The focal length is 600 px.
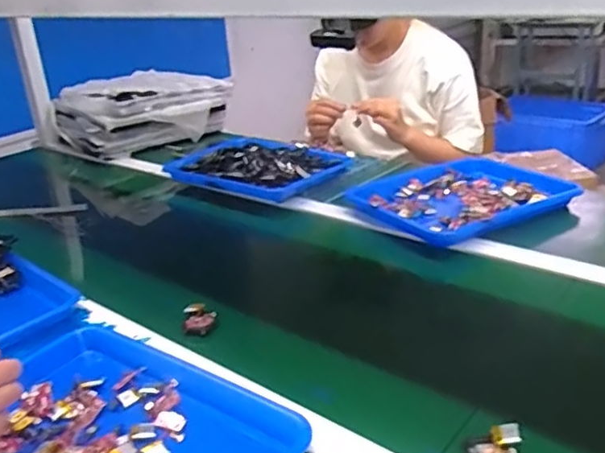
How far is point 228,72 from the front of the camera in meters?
2.521

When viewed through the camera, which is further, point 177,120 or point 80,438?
point 177,120

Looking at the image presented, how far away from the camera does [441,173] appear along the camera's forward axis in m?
1.070

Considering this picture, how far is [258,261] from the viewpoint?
1647 millimetres

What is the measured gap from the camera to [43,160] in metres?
1.438

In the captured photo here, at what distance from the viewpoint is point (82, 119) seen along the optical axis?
4.369ft

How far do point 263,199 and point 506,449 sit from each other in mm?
631

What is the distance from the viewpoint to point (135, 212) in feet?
4.628

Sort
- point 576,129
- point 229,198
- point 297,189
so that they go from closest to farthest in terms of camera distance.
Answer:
point 297,189 < point 229,198 < point 576,129

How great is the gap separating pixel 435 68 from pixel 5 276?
2.899ft

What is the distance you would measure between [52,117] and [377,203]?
0.938 m

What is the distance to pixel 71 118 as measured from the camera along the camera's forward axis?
53.96 inches

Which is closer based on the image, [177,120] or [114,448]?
[114,448]

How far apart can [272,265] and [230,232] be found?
16.3cm

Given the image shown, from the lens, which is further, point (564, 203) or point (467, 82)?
point (467, 82)

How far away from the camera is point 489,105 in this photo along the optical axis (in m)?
2.529

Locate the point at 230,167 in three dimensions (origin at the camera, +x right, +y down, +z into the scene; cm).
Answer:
(-13.4, -11.1, 112.3)

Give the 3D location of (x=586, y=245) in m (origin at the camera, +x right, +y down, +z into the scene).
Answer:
(0.429, 0.028, 0.912)

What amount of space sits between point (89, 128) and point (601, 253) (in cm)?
100.5

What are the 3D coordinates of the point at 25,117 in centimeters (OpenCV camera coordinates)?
(-84.0, -33.3, 181.3)

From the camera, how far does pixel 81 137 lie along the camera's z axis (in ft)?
4.409

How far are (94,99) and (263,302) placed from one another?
732mm

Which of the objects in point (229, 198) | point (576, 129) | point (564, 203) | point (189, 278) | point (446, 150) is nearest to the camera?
point (564, 203)
